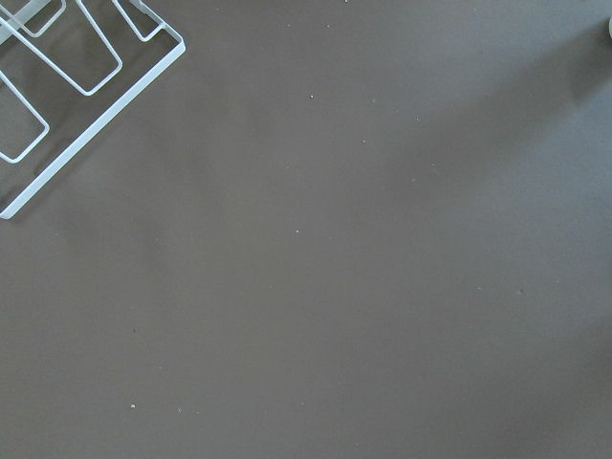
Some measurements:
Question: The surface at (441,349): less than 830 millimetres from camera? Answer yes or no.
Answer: Yes

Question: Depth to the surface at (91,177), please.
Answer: Somewhere near 396 millimetres.

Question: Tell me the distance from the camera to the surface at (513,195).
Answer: 429 millimetres, roughly.

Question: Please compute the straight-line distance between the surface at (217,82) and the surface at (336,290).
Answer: approx 225 millimetres

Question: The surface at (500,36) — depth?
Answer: The depth is 458 millimetres.

